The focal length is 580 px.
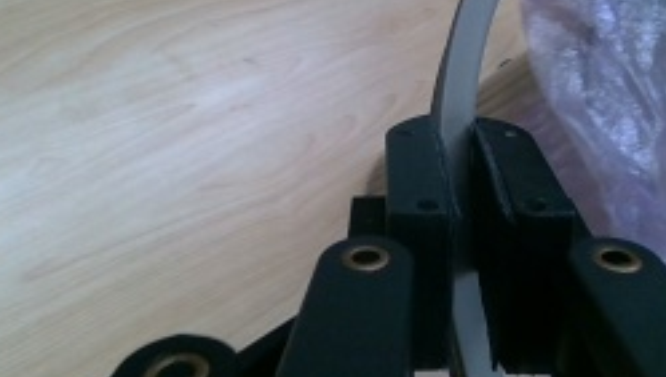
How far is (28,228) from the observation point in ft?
1.239

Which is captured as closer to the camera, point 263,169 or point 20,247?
point 20,247

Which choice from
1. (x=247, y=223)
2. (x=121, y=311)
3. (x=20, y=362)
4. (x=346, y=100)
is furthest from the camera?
(x=346, y=100)

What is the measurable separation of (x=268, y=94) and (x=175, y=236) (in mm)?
129

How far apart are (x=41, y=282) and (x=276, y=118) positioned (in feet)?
0.621

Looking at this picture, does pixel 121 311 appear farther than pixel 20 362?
Yes

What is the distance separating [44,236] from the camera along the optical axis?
38.0 centimetres

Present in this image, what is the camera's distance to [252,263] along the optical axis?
428 millimetres

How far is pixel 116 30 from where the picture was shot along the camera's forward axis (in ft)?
1.392

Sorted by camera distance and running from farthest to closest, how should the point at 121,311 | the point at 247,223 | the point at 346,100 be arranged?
the point at 346,100, the point at 247,223, the point at 121,311

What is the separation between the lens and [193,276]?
41.0 cm

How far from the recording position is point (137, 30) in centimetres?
43.0

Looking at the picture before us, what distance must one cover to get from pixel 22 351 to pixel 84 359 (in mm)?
33

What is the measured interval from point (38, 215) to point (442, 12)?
0.387 meters

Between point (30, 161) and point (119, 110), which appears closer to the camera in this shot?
point (30, 161)

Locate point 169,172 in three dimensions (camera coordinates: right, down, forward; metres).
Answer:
(-0.111, -0.012, 0.418)

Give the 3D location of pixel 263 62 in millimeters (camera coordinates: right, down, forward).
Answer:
(-54, -101, 466)

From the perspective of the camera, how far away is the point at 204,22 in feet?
1.483

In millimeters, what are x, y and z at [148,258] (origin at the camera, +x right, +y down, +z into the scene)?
(-119, 44, 402)

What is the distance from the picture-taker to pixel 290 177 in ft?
1.488

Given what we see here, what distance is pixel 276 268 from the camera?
0.434 metres

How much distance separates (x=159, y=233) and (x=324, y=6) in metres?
0.236

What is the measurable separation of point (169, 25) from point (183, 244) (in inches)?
6.41
